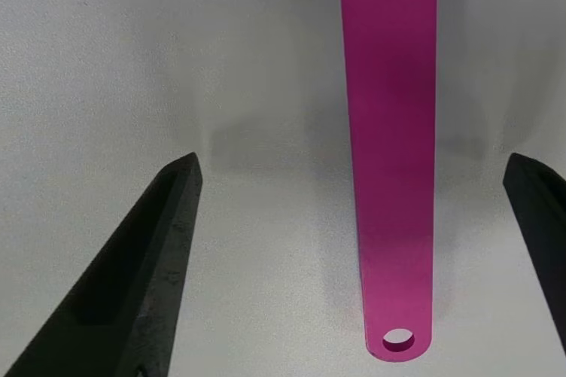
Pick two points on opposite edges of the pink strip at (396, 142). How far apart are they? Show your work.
True size: about 2.0 cm
Edges: (351, 142), (433, 142)
Apparent size = 433 - 351 = 82 px
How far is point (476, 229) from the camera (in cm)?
14.0
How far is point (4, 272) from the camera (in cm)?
14.6
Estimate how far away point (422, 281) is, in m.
0.136
